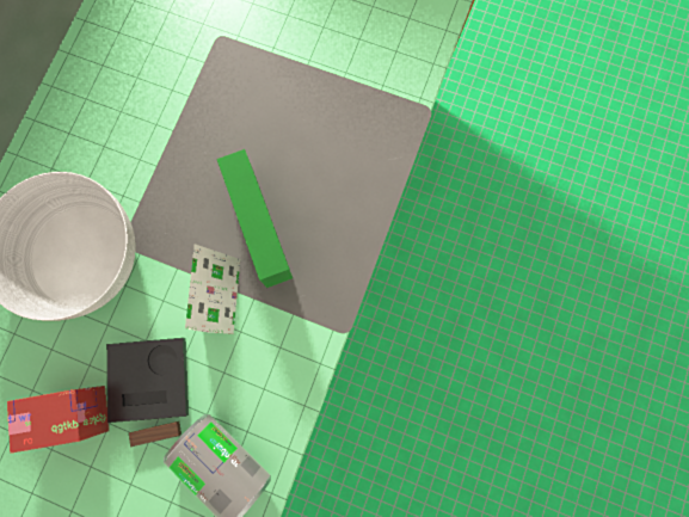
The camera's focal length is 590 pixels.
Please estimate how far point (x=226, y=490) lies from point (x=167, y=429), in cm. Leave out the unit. 11.7
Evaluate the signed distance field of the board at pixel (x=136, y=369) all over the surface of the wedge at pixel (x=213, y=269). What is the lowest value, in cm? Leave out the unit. 2.3
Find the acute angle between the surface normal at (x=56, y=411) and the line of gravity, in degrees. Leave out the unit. 0
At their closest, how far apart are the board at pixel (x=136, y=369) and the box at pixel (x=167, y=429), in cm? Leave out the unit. 0.6
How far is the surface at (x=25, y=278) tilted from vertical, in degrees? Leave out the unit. 26
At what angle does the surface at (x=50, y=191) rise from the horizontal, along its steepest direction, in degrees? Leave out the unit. 76
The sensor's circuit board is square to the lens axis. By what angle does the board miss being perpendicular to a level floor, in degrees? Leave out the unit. 81
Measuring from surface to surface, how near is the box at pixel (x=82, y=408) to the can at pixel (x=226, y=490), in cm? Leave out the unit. 8.6
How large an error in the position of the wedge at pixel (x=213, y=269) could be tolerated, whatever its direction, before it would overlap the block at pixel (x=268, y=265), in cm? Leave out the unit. 2.0
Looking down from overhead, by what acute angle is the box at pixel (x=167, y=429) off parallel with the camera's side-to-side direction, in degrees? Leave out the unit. 13
